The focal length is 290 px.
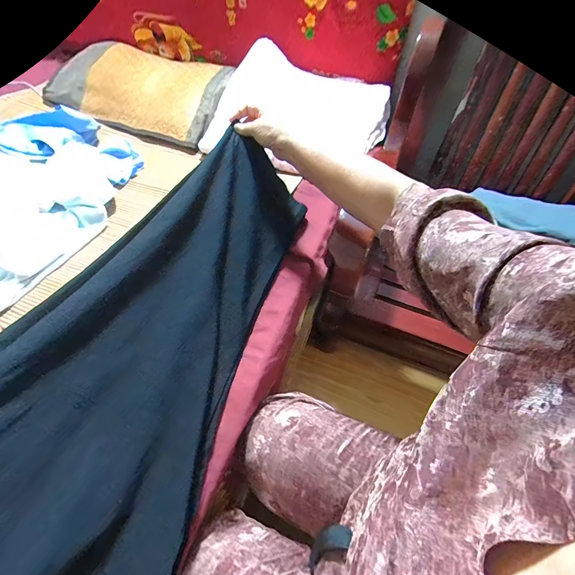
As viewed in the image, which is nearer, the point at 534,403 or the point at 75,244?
the point at 534,403

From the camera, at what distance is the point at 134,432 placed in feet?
1.104

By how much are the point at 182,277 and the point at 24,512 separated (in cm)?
28.6

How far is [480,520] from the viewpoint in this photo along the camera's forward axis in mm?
189

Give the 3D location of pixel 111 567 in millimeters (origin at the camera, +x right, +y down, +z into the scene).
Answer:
(-173, 275, 282)

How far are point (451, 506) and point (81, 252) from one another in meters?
0.693

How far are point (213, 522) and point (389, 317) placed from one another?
1.635 feet

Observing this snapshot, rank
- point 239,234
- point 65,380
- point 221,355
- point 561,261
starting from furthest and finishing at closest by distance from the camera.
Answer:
point 239,234 → point 221,355 → point 65,380 → point 561,261

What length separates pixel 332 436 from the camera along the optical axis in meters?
0.442

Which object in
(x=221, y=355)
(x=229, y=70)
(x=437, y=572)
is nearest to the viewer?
(x=437, y=572)

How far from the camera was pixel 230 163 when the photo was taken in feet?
1.669

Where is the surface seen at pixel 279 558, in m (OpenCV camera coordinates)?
(-0.010, 0.352, 0.373)

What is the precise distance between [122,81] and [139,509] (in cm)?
110.9

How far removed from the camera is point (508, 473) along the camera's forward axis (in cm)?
19.0

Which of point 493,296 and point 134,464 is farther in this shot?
point 134,464

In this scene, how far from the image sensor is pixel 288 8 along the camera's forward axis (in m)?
0.780

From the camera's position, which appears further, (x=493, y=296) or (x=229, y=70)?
(x=229, y=70)

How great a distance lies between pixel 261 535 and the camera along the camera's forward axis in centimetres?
39.5

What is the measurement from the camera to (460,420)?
0.665ft

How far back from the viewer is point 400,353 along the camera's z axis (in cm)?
75.7

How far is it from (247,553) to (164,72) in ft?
3.853

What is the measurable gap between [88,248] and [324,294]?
0.508 m

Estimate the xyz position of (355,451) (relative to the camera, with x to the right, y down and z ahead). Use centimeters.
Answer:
(10.3, 24.7, 43.3)
